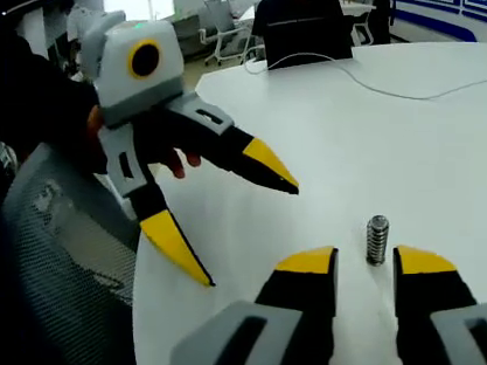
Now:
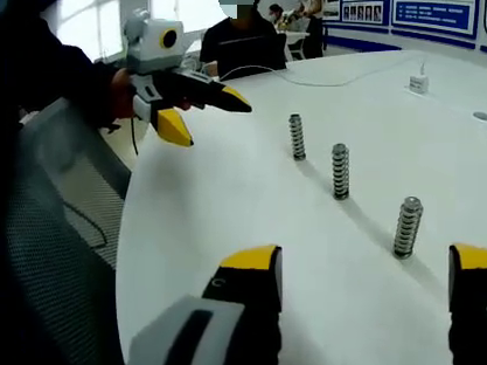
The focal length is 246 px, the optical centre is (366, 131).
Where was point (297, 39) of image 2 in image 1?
[362, 11]
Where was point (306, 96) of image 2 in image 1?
[381, 116]
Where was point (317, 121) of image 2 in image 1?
[399, 175]
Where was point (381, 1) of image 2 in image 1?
out of view
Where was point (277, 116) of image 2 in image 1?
[341, 155]
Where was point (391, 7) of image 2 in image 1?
out of view
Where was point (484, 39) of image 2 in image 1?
out of view
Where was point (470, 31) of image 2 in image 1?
out of view
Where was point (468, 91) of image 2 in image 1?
out of view
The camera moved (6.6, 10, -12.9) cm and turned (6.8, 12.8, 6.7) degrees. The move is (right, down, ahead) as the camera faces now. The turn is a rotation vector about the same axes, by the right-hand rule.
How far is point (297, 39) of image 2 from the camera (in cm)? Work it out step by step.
In image 1: (362, 11)
Lens distortion: too large to triangulate
Estimated depth ≈ 218.3 cm
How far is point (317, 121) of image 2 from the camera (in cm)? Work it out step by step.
In image 1: (399, 175)
Lens distortion: small
With the camera's turn undone = (399, 175) rotated by (-6.8, -12.8, -6.7) degrees = (351, 204)
Parallax in y = 204 − 121 = 83 px
Pixels from centre = 204 − 131 = 73 px
Depth = (focal length × move down − pixels from centre × move ahead) ÷ parallax = (246 × 10 − 73 × (-12.9)) ÷ 83 = (2460 − (-941.7)) ÷ 83 = 3401.7 ÷ 83 = 41.0 cm
